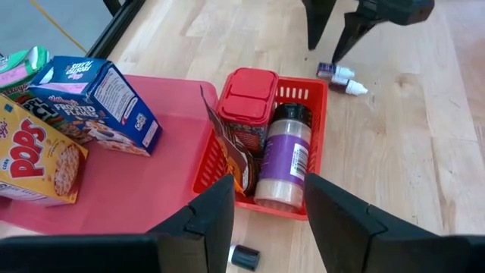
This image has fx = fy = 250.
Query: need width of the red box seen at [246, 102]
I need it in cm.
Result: 5.1 cm wide.
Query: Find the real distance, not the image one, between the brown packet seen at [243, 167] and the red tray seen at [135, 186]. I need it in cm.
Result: Estimated: 17.6 cm.
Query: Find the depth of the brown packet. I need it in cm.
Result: Its depth is about 18.6 cm.
